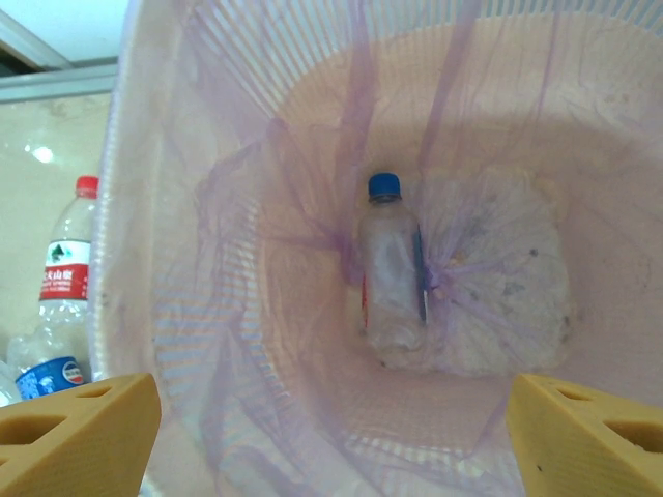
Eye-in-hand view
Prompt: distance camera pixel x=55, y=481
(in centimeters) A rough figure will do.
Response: About 6cm from the camera.

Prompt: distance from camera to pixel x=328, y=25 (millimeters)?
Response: 208mm from the camera.

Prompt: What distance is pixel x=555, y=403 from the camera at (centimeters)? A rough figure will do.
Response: Around 7cm.

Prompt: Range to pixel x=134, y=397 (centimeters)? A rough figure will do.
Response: 8cm or so.

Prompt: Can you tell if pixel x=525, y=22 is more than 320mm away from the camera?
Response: no

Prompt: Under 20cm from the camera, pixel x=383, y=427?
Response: no

